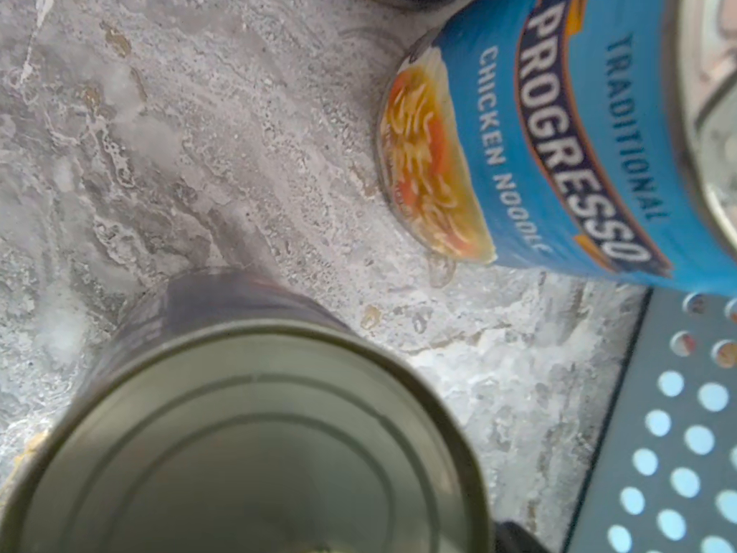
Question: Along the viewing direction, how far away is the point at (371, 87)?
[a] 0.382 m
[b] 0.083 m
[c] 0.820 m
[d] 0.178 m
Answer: [d] 0.178 m

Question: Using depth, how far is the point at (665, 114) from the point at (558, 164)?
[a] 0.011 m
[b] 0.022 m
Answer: [b] 0.022 m

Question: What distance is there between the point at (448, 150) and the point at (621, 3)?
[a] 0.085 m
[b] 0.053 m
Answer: [b] 0.053 m

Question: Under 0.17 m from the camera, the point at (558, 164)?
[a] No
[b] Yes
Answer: [b] Yes

